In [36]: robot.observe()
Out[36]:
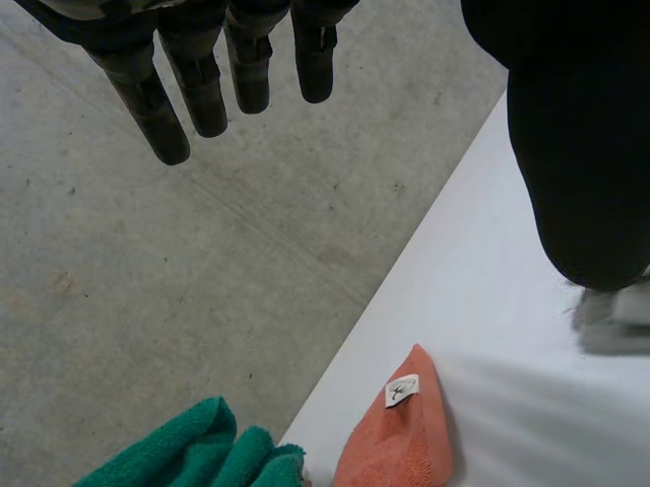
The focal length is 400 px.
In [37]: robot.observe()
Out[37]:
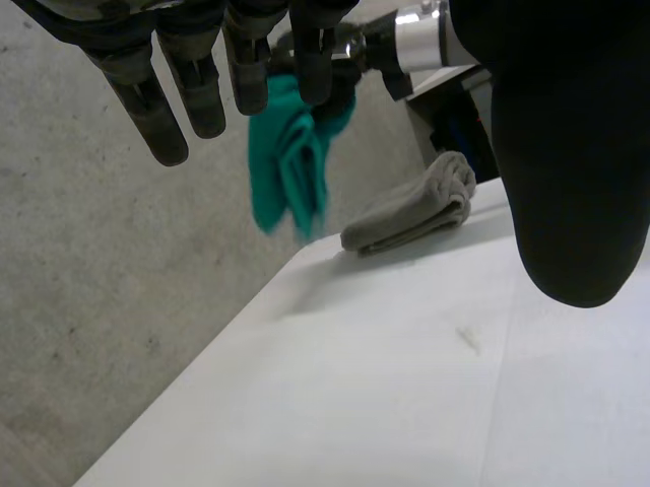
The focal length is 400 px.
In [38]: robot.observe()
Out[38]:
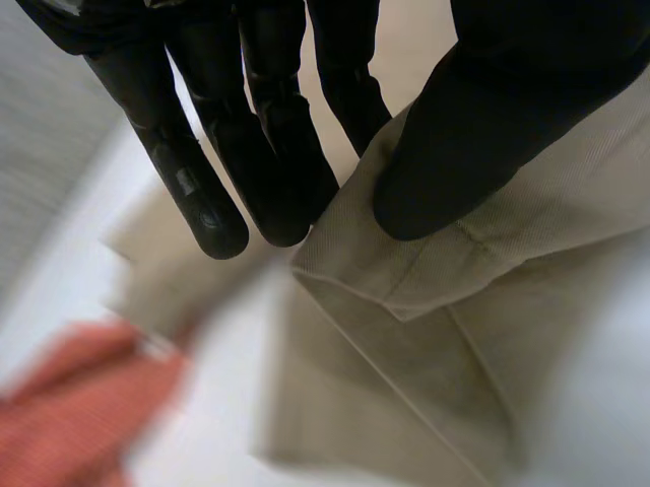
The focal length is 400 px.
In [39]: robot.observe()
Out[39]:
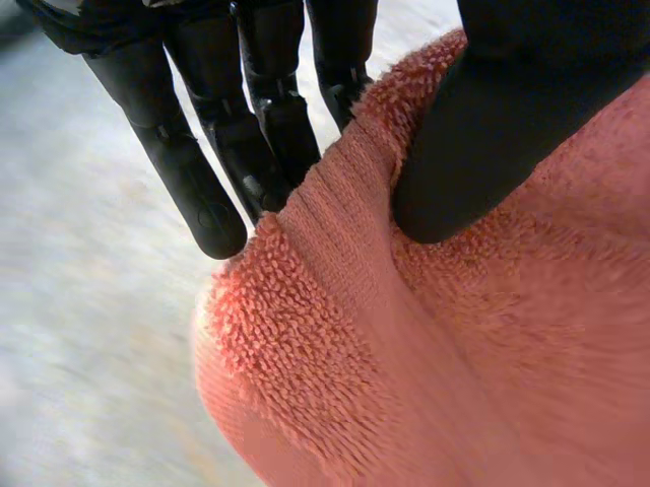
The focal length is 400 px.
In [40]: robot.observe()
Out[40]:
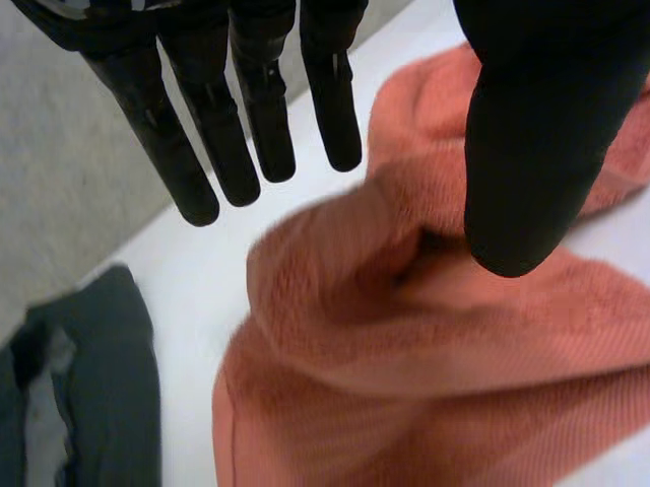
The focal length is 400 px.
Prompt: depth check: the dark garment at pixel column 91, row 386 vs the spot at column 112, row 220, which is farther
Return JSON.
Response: {"value": "spot at column 112, row 220"}

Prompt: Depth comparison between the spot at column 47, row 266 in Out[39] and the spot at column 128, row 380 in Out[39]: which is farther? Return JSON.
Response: {"value": "spot at column 47, row 266 in Out[39]"}

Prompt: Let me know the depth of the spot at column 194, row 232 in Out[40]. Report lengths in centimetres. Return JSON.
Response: {"value_cm": 49.8}

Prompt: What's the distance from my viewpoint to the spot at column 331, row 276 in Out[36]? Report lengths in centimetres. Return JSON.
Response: {"value_cm": 69.4}

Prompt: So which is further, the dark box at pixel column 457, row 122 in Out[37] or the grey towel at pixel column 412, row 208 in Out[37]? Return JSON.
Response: {"value": "dark box"}

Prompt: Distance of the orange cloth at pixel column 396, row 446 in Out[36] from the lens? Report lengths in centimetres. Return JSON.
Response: {"value_cm": 31.9}

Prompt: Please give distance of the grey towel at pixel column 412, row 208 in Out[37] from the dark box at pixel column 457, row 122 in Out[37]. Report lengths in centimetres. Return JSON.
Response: {"value_cm": 134.6}

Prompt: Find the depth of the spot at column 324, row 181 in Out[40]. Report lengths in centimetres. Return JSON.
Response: {"value_cm": 40.5}

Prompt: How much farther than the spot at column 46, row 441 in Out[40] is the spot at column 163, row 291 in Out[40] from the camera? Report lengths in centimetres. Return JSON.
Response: {"value_cm": 14.4}

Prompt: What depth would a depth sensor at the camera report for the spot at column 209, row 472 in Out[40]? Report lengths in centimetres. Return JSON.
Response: {"value_cm": 21.6}

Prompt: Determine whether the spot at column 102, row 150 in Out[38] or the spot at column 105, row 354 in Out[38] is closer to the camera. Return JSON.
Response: {"value": "spot at column 105, row 354 in Out[38]"}

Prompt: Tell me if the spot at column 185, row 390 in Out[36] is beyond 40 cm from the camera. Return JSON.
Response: {"value": true}

